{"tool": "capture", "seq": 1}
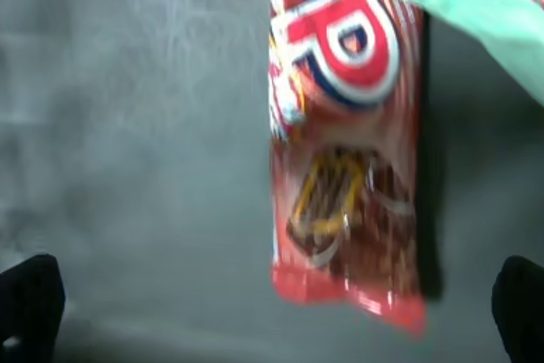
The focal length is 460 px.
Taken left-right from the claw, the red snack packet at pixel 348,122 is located 0.021 m right.
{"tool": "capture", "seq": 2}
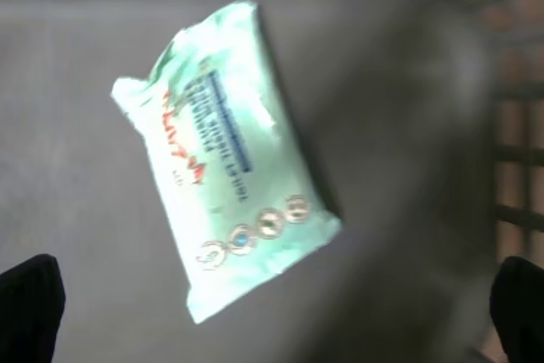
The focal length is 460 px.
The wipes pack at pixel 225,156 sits 0.221 m from the camera.
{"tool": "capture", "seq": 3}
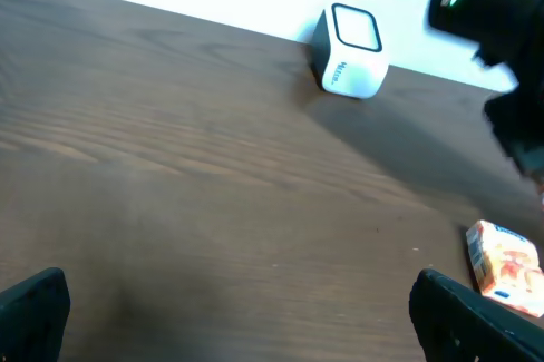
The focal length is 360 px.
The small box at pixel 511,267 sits 0.308 m from the camera.
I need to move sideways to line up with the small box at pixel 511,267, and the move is 0.236 m right.
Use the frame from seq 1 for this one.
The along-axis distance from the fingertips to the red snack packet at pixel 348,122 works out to 0.043 m.
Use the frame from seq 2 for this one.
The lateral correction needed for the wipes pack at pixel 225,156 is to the left.
